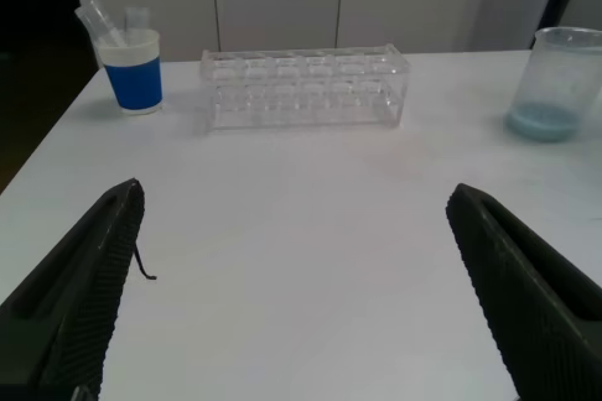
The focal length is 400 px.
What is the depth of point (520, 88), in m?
0.452
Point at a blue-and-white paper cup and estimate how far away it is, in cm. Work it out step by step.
Position in the image: (131, 61)
Edge pixels: (129, 46), (155, 110)
Apparent size = √((155 − 129)² + (110 − 46)²) = 69 px
Actual size ≈ 8.6 cm
Depth = focal length × actual size ÷ apparent size = 400 × 8.6 ÷ 69 = 49.9 cm
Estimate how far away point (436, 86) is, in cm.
57.1
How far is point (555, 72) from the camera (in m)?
0.408
